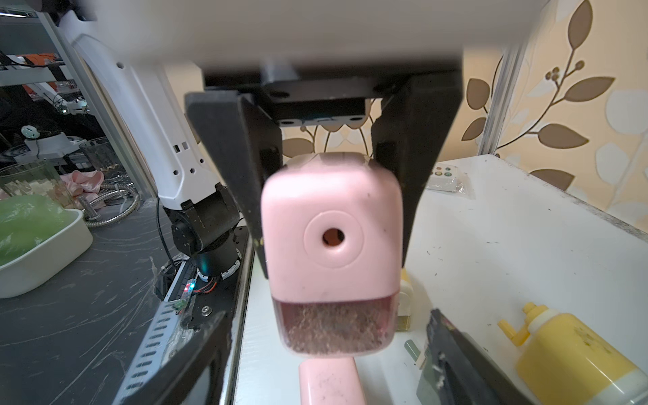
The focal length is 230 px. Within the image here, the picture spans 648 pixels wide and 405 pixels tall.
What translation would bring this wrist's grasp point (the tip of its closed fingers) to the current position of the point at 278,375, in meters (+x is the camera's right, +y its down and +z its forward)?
(-0.062, 0.147, 0.176)

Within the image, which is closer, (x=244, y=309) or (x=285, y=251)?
(x=285, y=251)

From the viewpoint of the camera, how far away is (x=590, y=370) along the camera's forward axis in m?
0.19

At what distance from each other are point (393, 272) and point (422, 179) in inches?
1.46

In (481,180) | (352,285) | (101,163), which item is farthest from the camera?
(101,163)

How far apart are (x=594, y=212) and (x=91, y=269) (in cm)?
99.8

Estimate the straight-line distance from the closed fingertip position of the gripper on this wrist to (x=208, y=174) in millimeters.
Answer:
288

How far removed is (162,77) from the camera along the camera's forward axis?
263 mm

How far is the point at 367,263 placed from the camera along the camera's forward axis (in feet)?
0.28

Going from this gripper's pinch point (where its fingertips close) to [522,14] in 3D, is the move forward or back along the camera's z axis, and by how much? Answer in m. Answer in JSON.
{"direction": "back", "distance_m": 0.042}

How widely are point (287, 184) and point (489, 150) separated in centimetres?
84.4

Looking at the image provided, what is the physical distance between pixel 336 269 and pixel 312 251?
0.037ft

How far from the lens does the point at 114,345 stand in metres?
0.31

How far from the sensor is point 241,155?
8.6 centimetres

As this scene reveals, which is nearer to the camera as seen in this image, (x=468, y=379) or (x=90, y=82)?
(x=468, y=379)

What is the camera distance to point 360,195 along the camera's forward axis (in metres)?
0.08

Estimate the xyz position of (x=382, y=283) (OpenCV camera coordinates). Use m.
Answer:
(0.020, 0.030, 0.087)

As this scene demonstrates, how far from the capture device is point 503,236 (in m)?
0.43

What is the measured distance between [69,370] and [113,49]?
37.0 cm

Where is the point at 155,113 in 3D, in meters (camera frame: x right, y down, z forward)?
(-0.199, -0.090, 0.258)

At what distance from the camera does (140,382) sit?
27.5 centimetres

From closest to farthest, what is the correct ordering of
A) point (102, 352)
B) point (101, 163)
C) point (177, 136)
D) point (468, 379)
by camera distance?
1. point (468, 379)
2. point (177, 136)
3. point (102, 352)
4. point (101, 163)

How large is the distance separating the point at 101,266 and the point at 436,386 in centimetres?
59.9

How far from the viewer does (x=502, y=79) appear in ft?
2.13

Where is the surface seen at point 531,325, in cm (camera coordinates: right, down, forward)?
(20.6, 12.2, 23.2)

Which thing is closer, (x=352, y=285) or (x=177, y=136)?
(x=352, y=285)

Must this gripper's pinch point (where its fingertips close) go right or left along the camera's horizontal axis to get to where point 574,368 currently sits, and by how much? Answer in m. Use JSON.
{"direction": "right", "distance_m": 0.217}
